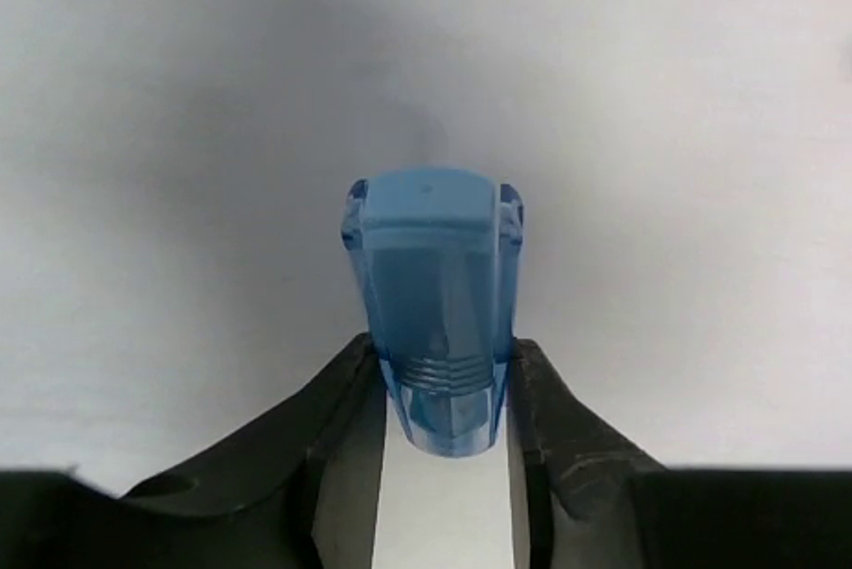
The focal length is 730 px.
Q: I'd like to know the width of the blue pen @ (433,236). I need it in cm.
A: 3 cm.
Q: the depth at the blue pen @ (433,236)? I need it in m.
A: 0.11 m.
